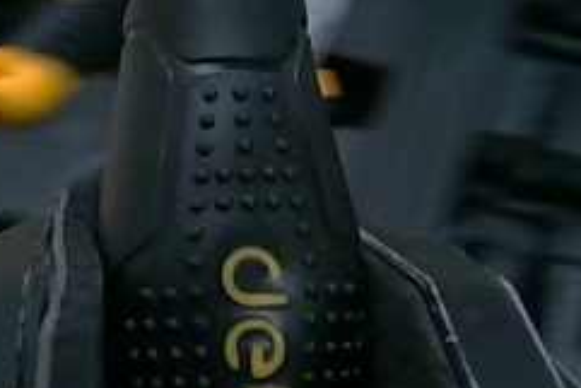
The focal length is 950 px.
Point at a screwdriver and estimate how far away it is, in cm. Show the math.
Pixel: (230, 237)
Endpoints: (101, 205), (349, 196)
Size in the image = sqrt((349 - 101)^2 + (205 - 196)^2) = 248 px
Real size ≈ 2.1 cm
Distance = focal length * real size / size in the image = 950 * 2.1 / 248 = 8.0 cm
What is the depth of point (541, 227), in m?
0.251
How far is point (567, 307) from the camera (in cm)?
23.9
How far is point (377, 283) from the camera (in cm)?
8.0
